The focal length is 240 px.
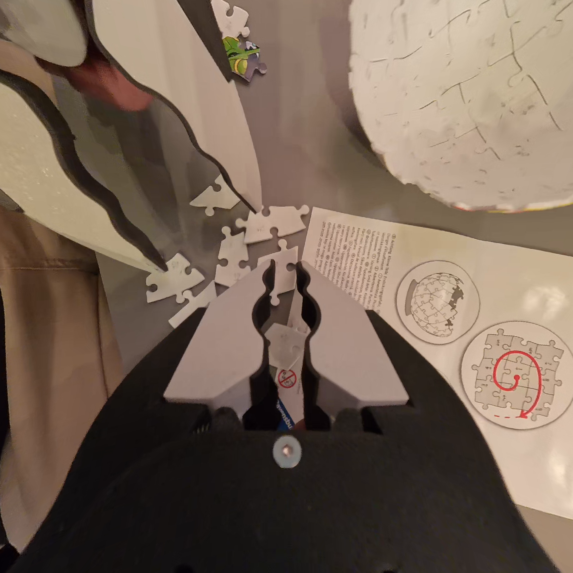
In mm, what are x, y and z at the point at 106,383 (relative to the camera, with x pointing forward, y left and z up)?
(185, 138, -75)

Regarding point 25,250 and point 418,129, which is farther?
point 25,250

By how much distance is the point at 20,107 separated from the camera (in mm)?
74

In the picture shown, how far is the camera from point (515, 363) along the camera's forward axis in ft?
0.475

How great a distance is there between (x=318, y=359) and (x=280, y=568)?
0.044 meters

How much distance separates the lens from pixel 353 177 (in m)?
0.156

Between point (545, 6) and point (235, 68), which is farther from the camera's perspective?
point (235, 68)

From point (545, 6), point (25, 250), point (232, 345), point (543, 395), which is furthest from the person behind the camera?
point (25, 250)

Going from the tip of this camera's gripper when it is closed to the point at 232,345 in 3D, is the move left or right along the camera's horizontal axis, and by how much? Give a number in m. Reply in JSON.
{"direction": "left", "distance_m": 0.018}

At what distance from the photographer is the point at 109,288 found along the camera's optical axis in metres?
0.163

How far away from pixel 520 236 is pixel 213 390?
0.630 feet

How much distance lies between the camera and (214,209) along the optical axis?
6.33 inches

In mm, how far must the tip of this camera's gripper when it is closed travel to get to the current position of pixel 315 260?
18

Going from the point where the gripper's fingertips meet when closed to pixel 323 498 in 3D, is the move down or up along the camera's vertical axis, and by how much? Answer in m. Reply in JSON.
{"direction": "down", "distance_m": 0.053}

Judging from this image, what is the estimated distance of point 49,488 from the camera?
0.541 feet

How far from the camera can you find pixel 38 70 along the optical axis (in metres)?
0.179

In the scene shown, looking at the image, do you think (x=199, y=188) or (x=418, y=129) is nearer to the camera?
(x=418, y=129)

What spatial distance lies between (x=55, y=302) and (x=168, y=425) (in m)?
0.196

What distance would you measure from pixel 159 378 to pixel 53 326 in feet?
0.581

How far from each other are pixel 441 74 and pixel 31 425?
33.1cm

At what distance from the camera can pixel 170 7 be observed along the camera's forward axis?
0.240 ft

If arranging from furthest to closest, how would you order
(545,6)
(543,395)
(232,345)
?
(543,395) > (545,6) > (232,345)

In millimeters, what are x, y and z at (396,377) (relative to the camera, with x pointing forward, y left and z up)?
(70, -32, -26)

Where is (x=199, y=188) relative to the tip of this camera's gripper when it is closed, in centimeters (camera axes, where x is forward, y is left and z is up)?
(0.9, 5.9, 5.2)

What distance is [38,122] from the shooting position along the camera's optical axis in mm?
78

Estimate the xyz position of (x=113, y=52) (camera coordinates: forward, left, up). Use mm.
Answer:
(74, 53, 72)

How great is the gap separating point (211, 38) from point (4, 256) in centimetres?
19.9
